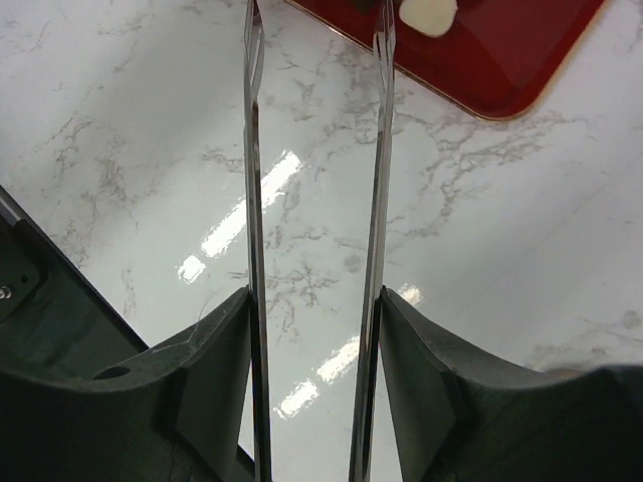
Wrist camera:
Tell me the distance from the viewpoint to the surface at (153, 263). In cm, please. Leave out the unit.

31.1

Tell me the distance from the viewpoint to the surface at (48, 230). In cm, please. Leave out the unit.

32.1

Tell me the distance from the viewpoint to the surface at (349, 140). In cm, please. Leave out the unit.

28.2

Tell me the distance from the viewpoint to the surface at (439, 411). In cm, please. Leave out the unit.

7.4

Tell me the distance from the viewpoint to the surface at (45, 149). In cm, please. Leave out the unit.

31.5

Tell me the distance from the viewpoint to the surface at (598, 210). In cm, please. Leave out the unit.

26.4

